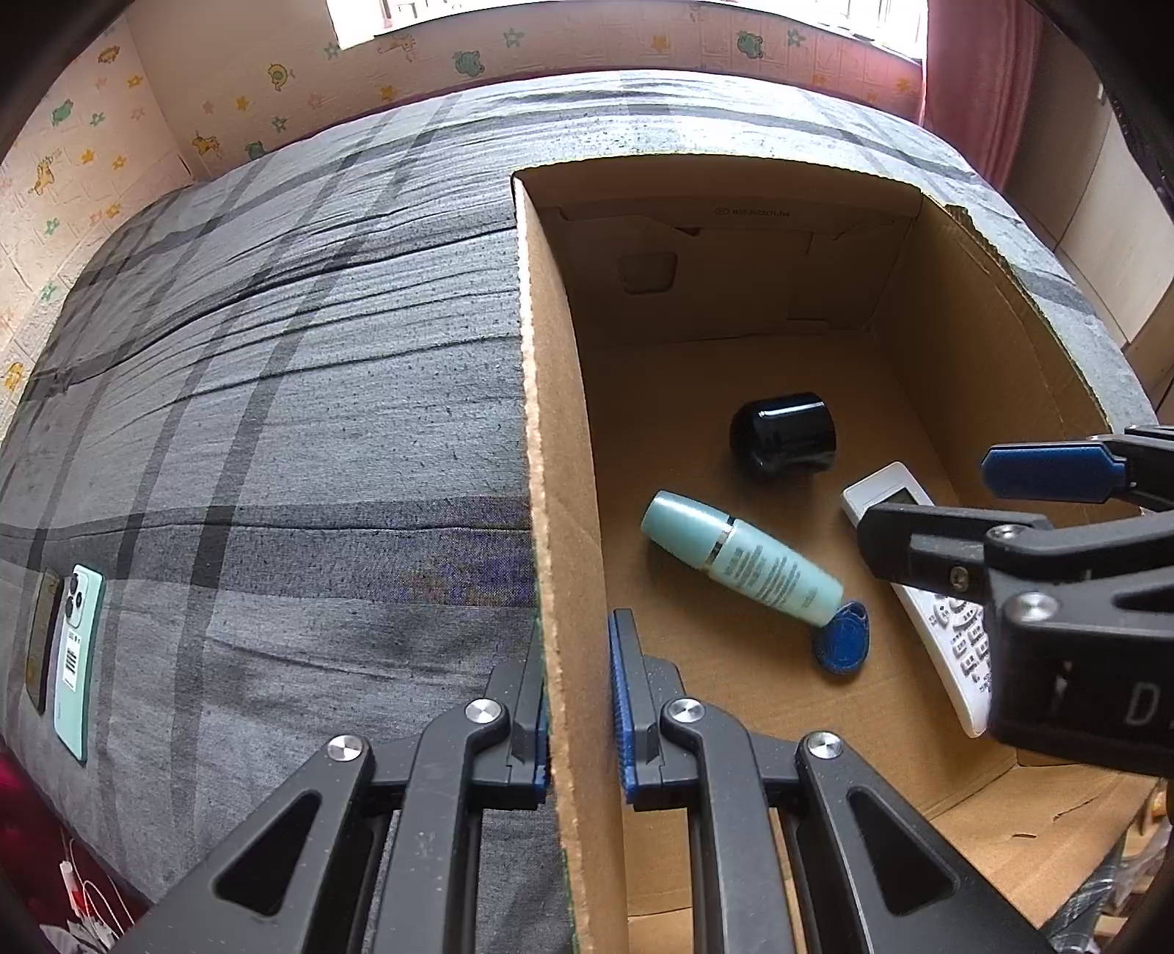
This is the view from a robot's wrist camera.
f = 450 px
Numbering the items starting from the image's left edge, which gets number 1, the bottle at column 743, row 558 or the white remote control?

the bottle

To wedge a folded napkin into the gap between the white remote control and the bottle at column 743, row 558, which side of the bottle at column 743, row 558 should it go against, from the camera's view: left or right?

right

